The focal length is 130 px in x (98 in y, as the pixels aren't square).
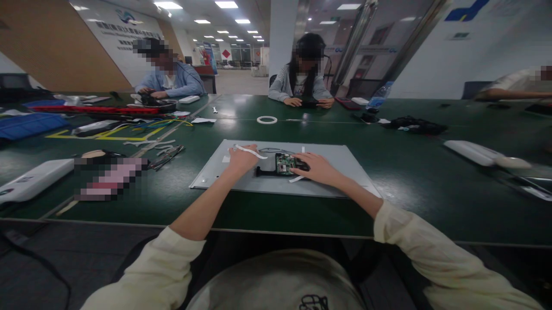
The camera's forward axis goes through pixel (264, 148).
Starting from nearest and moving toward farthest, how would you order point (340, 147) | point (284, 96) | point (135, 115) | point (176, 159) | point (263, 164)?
point (263, 164) → point (176, 159) → point (340, 147) → point (135, 115) → point (284, 96)

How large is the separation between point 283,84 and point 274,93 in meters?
0.221

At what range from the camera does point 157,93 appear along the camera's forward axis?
3.513ft

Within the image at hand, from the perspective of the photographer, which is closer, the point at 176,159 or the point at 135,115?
the point at 176,159

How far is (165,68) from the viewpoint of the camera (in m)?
1.065

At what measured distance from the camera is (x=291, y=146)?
19.16 inches

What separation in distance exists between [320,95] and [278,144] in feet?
2.793

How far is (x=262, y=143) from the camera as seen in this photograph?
511 mm

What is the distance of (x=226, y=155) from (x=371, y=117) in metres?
0.776

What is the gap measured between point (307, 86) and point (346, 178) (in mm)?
1202

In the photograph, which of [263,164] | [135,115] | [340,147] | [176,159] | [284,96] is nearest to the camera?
[263,164]

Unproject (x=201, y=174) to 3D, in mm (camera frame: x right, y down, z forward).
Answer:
(-172, 92, 363)

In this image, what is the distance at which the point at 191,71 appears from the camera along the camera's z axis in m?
1.148

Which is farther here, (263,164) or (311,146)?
(311,146)

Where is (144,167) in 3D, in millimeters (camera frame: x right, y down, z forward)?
(-365, 72, 403)

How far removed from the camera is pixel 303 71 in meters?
1.004

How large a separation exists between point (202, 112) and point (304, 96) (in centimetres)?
88.5

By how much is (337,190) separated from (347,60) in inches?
138.75

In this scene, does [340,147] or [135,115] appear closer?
[340,147]

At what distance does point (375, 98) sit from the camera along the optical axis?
2.836 ft

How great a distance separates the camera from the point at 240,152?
35.7 cm

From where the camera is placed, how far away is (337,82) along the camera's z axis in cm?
282.7

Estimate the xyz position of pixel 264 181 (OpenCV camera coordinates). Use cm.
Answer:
(-0.3, 11.0, 34.1)
